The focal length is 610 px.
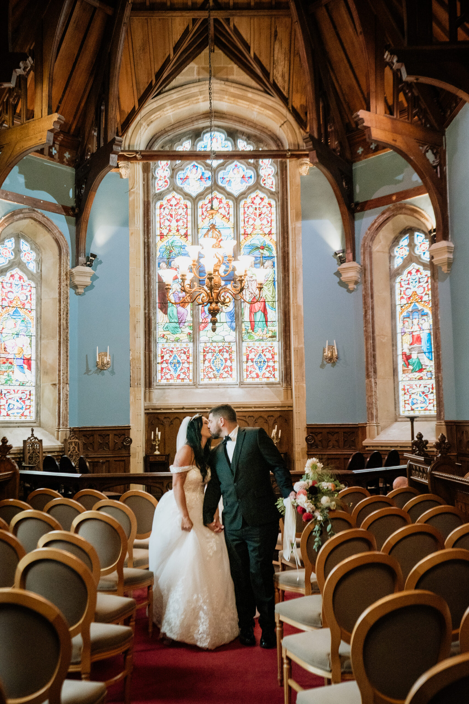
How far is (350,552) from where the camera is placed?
9.61ft

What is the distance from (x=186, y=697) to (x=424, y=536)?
144 centimetres

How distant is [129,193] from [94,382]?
353cm

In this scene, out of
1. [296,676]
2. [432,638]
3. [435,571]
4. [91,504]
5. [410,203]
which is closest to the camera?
[432,638]

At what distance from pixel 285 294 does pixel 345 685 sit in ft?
31.9

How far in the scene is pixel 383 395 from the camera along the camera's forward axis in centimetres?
1057

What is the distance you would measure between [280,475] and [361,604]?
1436 millimetres

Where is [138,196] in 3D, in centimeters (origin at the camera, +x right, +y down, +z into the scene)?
(-178, -290, 1137)

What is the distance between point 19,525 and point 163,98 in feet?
32.1

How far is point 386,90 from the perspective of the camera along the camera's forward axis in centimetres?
1016

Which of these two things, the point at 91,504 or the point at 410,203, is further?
the point at 410,203

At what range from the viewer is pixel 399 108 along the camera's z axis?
1038cm

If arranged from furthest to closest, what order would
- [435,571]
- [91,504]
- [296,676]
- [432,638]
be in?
[91,504] > [296,676] > [435,571] > [432,638]

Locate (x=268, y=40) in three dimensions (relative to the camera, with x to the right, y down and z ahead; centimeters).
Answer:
(60, -557, 1089)

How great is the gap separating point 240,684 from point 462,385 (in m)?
6.50

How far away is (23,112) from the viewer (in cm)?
905

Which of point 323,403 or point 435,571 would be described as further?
point 323,403

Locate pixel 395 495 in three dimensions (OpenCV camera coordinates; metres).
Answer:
(1.35, 1.20, 5.12)

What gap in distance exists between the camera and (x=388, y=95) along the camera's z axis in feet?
33.6

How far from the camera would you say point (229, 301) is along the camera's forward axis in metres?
8.21

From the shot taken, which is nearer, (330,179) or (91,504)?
(91,504)

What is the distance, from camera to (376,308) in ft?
35.3

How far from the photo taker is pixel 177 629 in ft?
12.4
